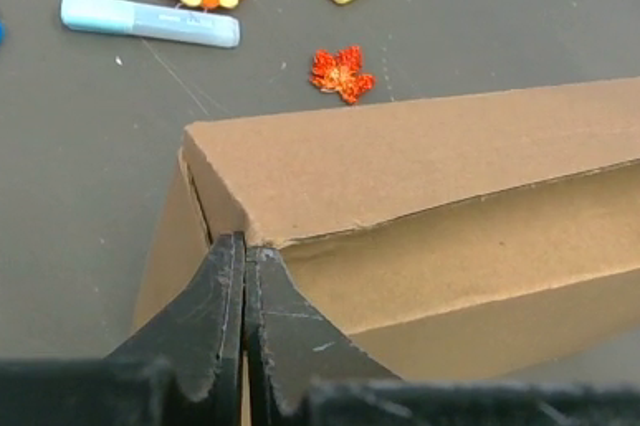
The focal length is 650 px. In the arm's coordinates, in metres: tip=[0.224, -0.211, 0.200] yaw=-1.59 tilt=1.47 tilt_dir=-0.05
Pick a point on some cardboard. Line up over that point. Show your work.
Cardboard: at (482, 235)
Where the gripper would land: (245, 252)
Error right in the picture ≈ 0.071 m
Error up in the picture ≈ 0.018 m
Picture right, in the arm's axes = (cos(yaw), sin(yaw)) = (cos(-1.59), sin(-1.59)) = (-0.019, -1.000)
Picture up, in the arm's axes = (-sin(yaw), cos(yaw)) = (1.000, -0.019)
Move = error right · picture right + error up · picture up = 0.071 · (-0.019, -1.000) + 0.018 · (1.000, -0.019) = (0.017, -0.071) m
New position = tip + move = (0.224, -0.211) + (0.017, -0.071) = (0.241, -0.282) m
Distance to move = √(0.017² + (-0.071)²) = 0.073 m
Lined up before the move (within 0.02 m)? 0.073 ≥ 0.02, so no
